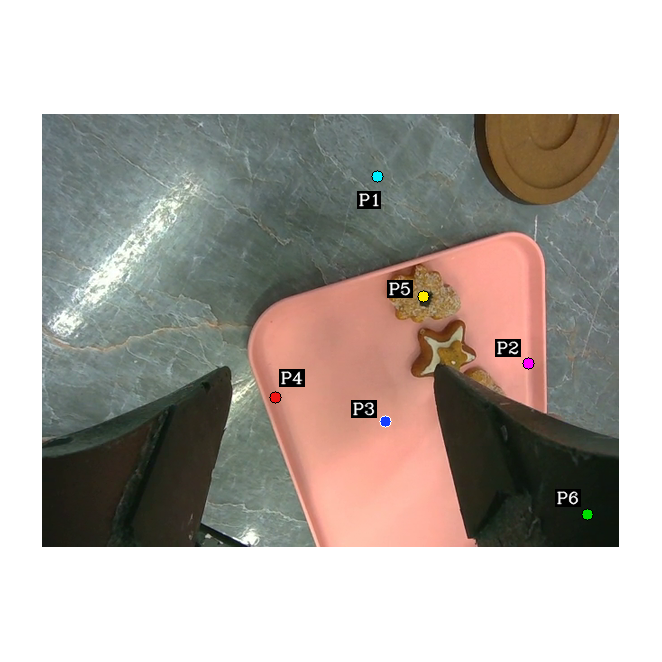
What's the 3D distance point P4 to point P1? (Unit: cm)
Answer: 15.6 cm
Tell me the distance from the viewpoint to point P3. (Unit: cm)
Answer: 27.1 cm
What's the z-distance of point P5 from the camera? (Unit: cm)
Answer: 23.7 cm
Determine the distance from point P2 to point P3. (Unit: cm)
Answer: 13.3 cm
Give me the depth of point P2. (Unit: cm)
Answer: 29.5 cm
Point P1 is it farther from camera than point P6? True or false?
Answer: True
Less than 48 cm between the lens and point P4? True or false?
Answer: True
